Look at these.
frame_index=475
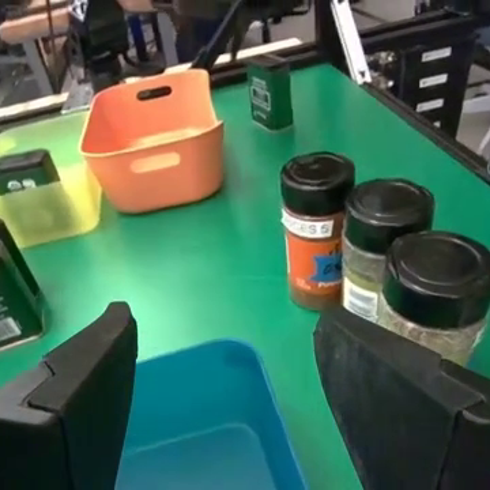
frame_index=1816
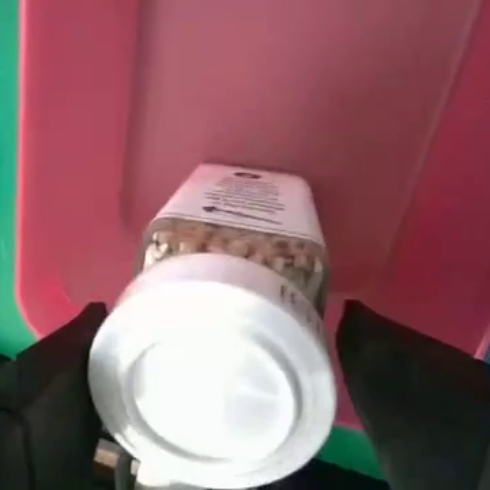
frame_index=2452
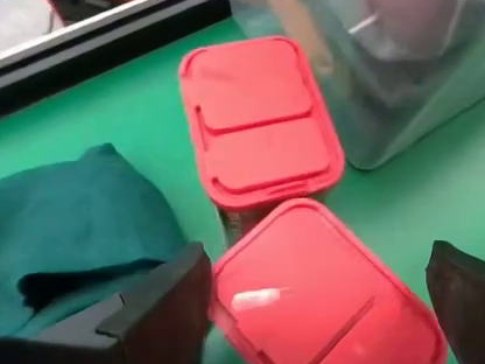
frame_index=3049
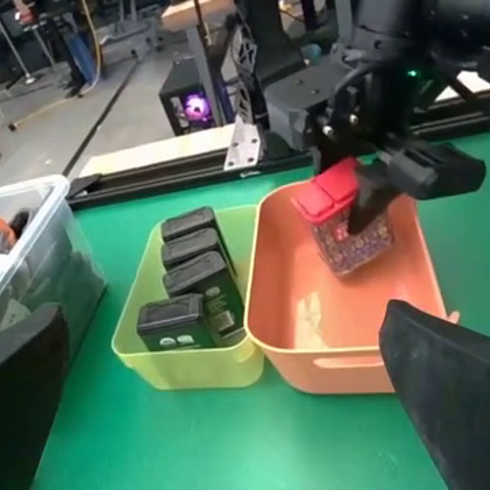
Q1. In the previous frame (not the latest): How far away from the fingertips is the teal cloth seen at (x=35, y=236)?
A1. 11.2 centimeters

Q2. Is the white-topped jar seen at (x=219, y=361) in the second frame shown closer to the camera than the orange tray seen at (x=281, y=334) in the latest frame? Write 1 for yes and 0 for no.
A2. 1

